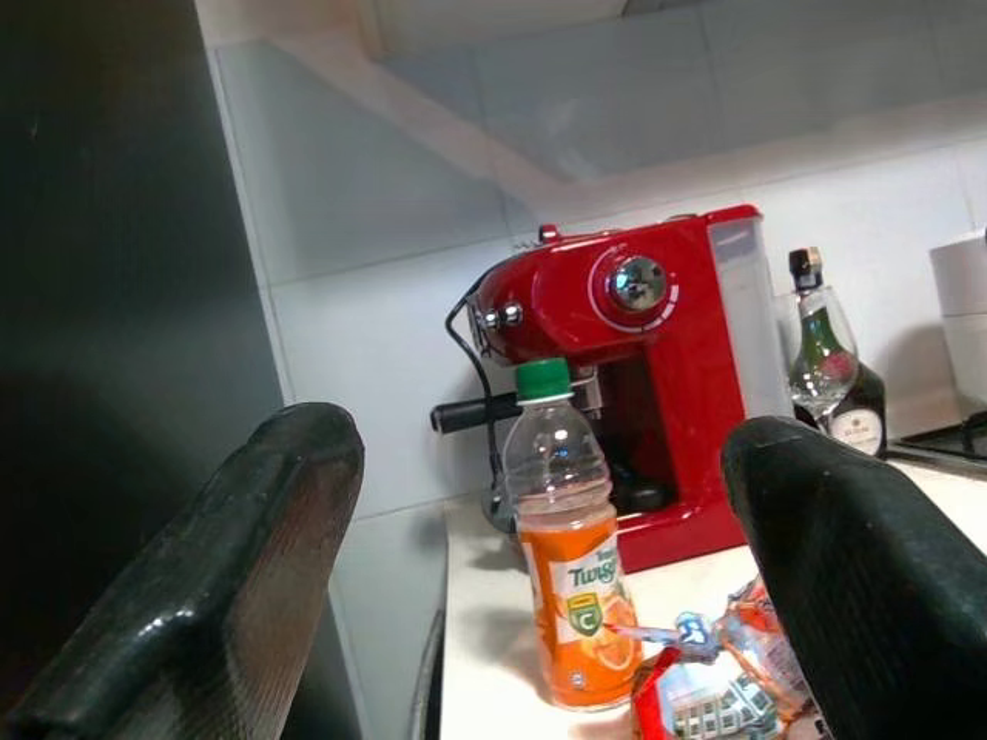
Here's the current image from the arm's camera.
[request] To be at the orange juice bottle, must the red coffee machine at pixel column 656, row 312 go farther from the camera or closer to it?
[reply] closer
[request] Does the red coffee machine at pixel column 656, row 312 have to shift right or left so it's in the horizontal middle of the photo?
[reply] left
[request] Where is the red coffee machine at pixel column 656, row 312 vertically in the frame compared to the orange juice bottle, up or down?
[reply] up
